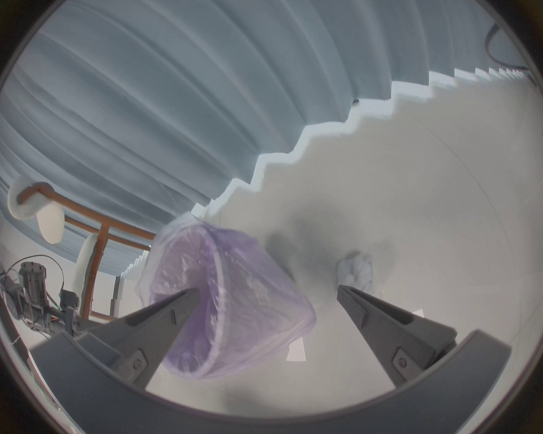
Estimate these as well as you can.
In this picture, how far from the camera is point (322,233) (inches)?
13.5in
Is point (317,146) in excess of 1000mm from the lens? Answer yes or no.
No
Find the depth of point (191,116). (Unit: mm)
331mm
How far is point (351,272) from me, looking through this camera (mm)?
232mm
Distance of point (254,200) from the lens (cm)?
51.6cm
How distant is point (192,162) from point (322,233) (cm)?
48.4cm
